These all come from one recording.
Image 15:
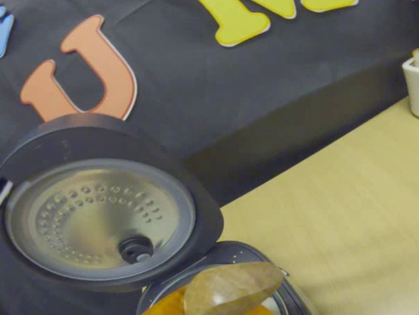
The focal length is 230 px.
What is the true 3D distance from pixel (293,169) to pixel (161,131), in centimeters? approximately 32.3 centimetres
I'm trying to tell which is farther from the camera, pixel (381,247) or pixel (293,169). pixel (293,169)
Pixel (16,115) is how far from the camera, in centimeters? approximately 45.1 centimetres
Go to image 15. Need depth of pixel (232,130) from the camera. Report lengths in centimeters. approximately 50.6 centimetres
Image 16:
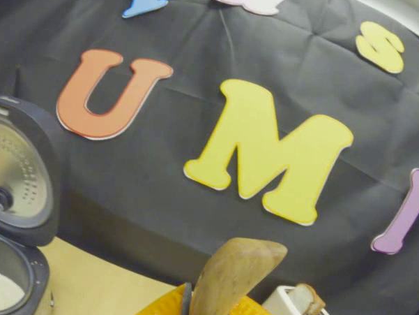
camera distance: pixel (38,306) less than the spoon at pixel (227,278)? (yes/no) no
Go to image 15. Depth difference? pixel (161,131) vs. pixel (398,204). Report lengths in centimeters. approximately 19.8 centimetres
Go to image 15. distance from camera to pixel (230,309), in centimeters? approximately 7.6 centimetres
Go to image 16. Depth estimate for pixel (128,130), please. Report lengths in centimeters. approximately 56.6 centimetres
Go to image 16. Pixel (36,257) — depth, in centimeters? approximately 25.1 centimetres
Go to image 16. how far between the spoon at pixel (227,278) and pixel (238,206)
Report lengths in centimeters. approximately 46.9 centimetres
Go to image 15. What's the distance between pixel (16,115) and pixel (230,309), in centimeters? approximately 68.1 centimetres
